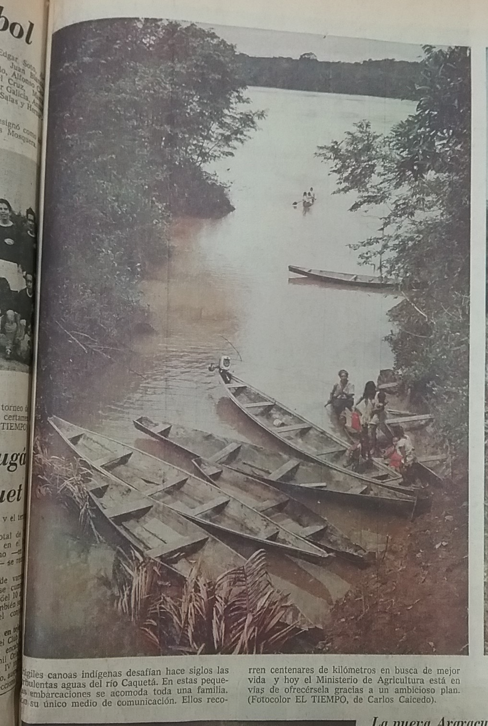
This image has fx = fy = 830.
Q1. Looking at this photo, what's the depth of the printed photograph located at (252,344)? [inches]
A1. 18.6 in

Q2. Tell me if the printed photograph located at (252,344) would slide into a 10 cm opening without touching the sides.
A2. no

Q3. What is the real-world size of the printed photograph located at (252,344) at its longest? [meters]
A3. 0.350 m

